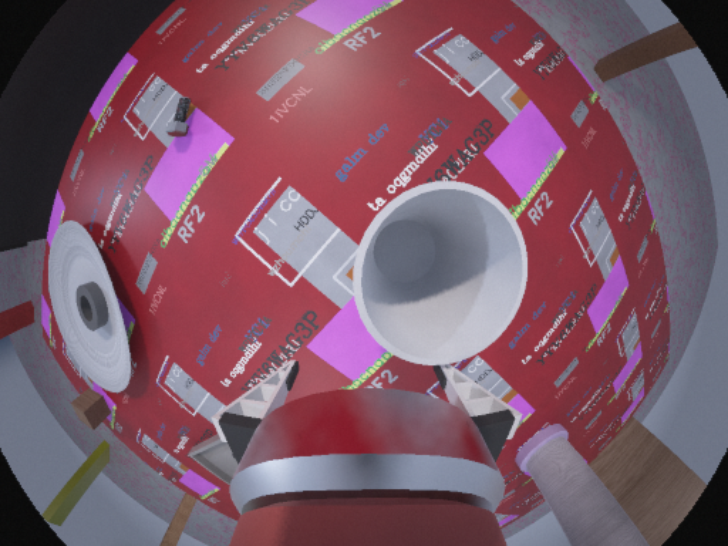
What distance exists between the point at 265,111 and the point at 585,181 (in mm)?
309

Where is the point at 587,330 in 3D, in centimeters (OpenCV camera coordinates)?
(27.0, 6.9, 21.2)

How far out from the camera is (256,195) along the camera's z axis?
0.172 metres

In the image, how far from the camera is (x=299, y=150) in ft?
0.547

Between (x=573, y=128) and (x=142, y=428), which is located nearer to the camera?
(x=573, y=128)

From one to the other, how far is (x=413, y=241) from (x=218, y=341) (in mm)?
189

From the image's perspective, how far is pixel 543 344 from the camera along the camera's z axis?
210 mm

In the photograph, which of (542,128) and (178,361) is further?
(178,361)

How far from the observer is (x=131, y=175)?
15.9cm

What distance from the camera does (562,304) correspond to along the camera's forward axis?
202 mm

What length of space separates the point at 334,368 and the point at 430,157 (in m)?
0.188

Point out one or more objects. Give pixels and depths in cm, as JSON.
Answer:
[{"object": "bolt", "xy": [178, 124], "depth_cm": 14.0}, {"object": "plate", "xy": [103, 339], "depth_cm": 18.8}, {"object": "cup", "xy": [440, 273], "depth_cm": 16.8}]

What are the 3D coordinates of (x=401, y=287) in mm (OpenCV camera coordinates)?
(26, 10, 175)

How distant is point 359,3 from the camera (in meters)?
0.136

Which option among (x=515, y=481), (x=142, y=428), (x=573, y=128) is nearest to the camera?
(x=573, y=128)

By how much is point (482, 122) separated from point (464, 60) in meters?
0.065

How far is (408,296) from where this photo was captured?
6.36 inches

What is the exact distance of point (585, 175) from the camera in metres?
0.175
